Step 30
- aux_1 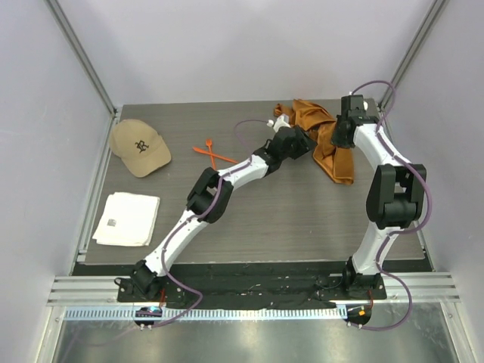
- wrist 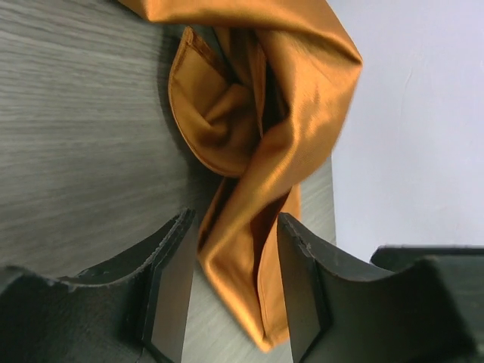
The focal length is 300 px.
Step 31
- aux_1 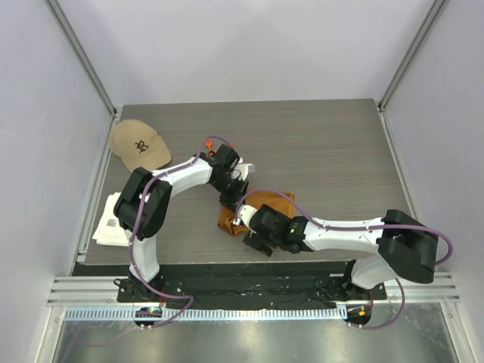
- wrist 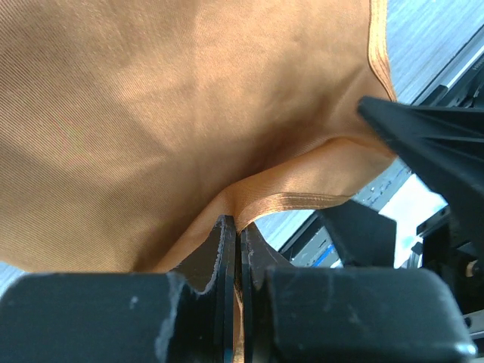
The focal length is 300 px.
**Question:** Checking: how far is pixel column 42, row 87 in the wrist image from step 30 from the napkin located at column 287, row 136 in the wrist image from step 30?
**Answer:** 4.4 inches

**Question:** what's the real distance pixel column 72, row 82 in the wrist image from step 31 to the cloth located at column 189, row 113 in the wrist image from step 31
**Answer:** 2.0 inches

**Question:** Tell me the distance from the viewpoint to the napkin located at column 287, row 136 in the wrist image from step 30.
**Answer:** 6.3 inches

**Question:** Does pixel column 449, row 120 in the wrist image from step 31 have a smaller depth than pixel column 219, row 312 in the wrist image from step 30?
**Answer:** Yes

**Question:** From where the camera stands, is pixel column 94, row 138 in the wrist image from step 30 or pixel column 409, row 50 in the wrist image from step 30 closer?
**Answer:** Pixel column 94, row 138 in the wrist image from step 30

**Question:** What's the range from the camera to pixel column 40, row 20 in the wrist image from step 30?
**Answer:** 4.6 inches

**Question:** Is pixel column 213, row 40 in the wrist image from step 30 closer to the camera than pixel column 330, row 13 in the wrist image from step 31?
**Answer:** No

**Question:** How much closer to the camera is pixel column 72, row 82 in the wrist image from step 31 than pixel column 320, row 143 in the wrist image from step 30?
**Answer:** 2.7 inches

